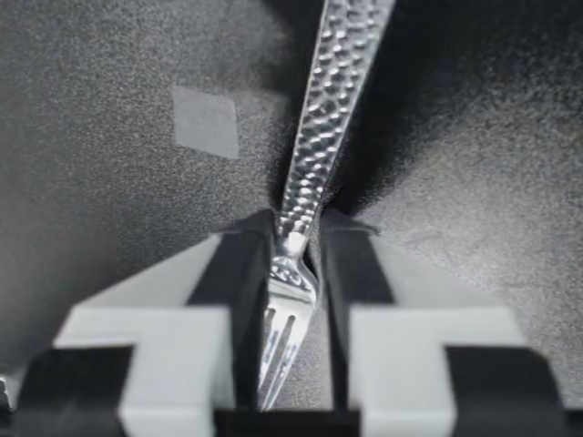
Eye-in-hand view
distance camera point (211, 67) about 12.9 cm
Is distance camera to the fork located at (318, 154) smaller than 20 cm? yes
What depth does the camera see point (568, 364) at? about 15.7 cm
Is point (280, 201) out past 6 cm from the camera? yes
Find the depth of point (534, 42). about 10.4 cm
